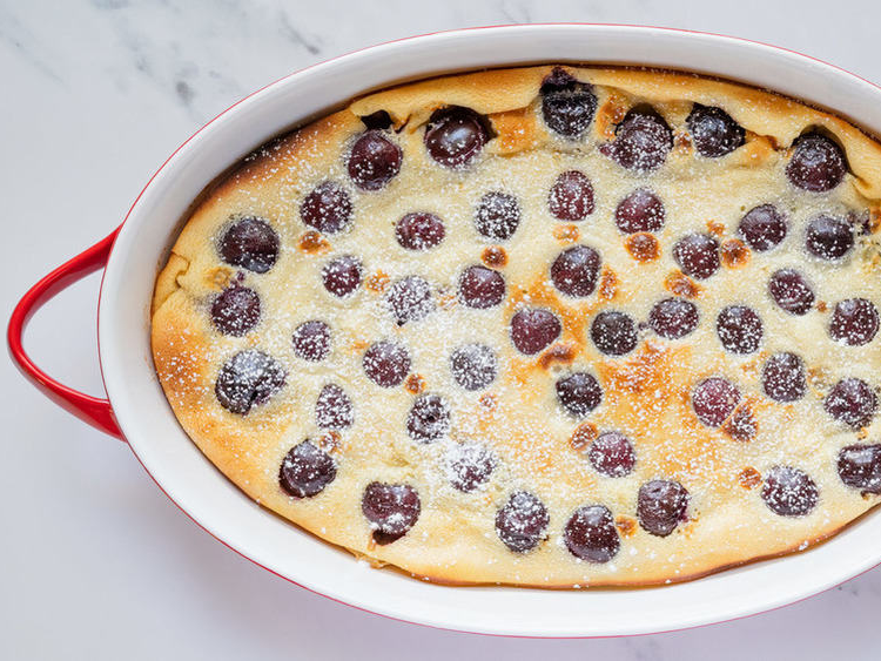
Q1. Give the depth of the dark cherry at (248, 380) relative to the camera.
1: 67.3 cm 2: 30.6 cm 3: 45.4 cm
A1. 3

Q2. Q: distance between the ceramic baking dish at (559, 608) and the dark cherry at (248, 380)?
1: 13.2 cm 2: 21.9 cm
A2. 1

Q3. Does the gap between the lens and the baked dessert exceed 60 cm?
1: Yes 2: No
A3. 2

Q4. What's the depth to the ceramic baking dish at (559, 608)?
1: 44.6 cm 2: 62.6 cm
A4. 1

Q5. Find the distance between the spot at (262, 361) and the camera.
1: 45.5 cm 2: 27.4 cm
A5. 1

